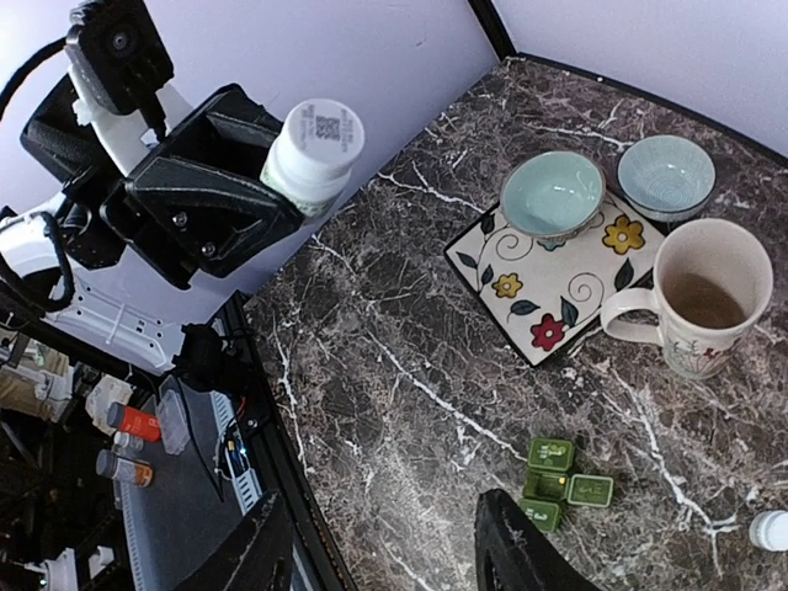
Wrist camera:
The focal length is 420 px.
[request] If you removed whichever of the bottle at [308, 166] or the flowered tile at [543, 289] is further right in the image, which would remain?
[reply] the bottle
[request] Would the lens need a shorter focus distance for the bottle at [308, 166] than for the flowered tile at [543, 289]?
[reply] yes
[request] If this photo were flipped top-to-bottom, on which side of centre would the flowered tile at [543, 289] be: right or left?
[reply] right
